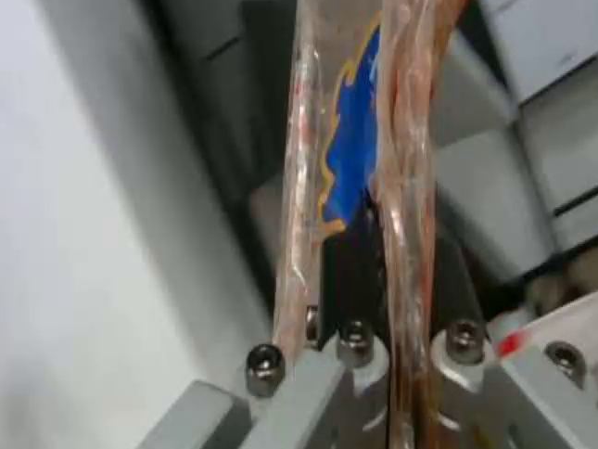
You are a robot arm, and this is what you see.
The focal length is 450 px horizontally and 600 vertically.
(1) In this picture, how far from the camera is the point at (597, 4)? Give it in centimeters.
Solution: It's 228.7 cm away.
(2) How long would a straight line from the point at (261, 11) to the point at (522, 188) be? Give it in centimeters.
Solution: Estimated: 228.3 cm.
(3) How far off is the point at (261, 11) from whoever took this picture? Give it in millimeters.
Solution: Approximately 850 mm.
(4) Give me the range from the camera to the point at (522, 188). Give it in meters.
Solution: Around 2.628 m.
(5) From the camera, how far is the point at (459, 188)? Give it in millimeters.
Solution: The depth is 2743 mm.
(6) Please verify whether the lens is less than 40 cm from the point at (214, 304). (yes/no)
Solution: no
